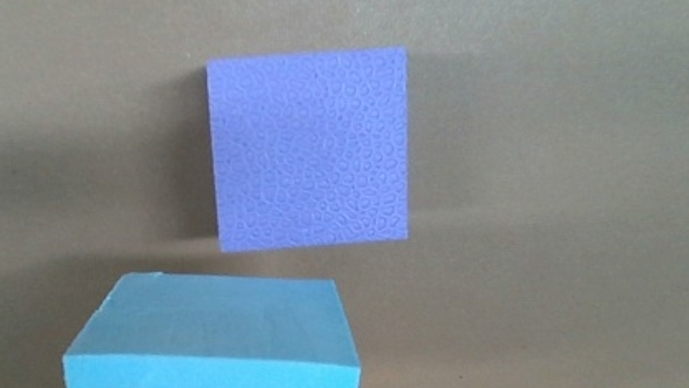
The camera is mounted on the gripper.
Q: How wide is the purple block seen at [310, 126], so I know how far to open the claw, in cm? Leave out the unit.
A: 5.9
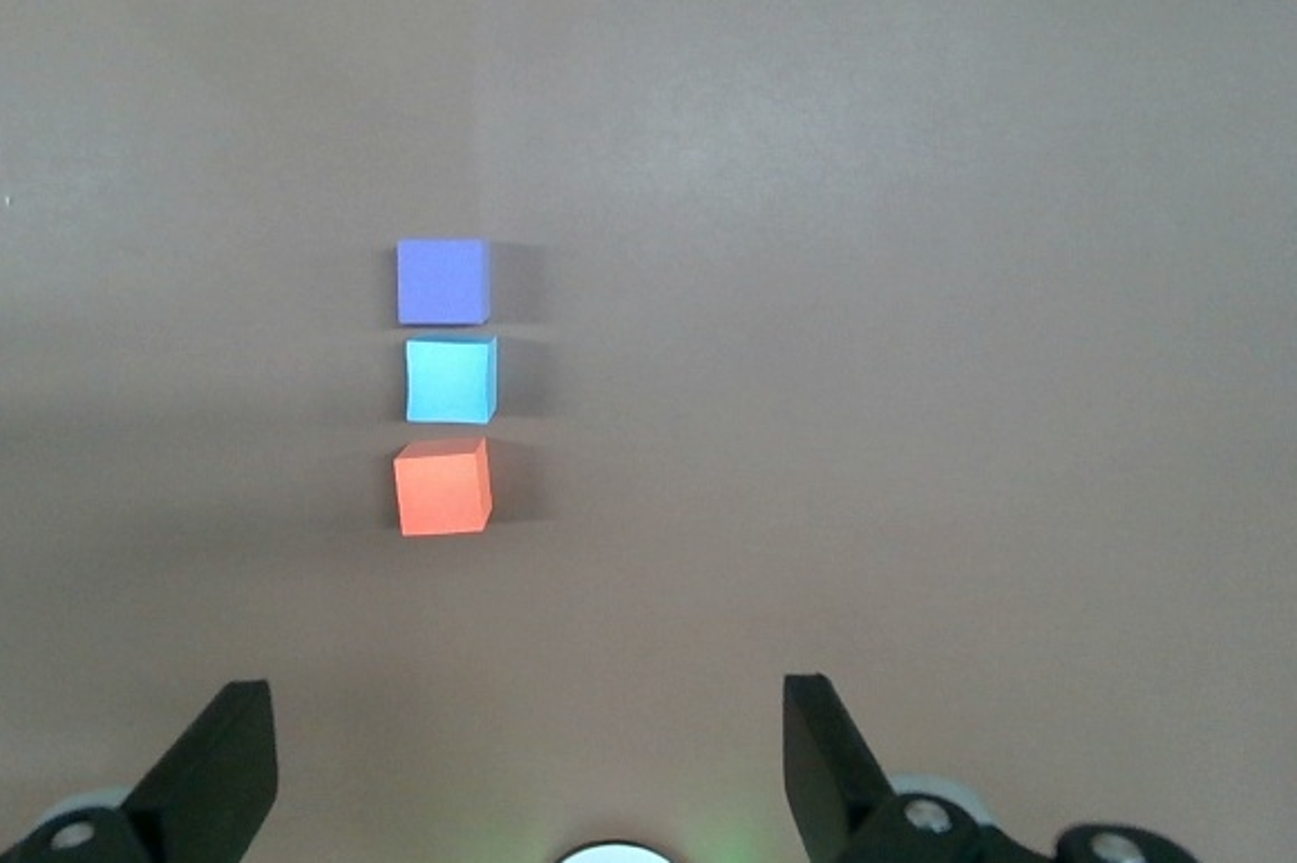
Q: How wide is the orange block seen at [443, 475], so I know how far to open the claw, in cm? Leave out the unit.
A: 7.1
